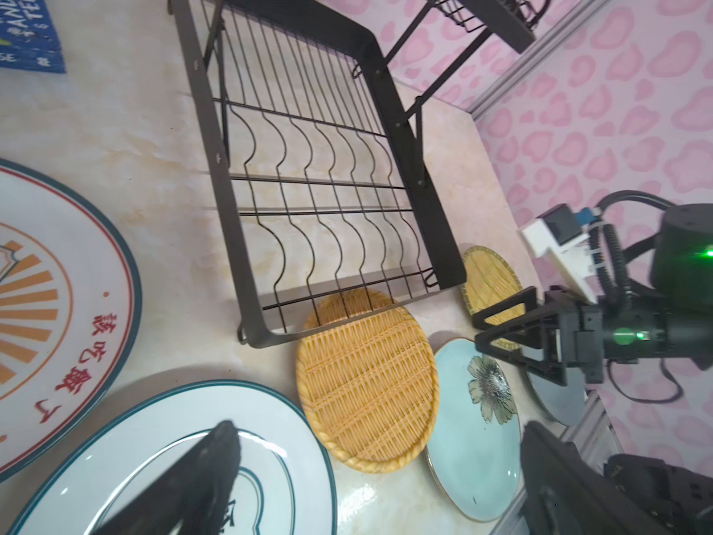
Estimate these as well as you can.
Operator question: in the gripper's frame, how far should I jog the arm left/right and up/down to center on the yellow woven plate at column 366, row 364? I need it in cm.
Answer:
0.8cm left and 15.1cm down
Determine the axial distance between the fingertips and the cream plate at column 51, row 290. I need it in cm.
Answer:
12.3cm
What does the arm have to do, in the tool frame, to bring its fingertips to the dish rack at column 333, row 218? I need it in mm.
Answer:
52mm left, 33mm down and 313mm forward
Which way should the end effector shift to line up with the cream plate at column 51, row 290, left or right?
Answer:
left
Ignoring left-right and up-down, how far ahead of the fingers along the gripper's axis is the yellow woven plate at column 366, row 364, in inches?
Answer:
7.5in
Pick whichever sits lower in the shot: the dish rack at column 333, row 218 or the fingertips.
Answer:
the fingertips
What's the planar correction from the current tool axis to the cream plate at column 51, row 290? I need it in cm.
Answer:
22.7cm left and 2.0cm down
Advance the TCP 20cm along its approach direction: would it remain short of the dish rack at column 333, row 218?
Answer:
yes
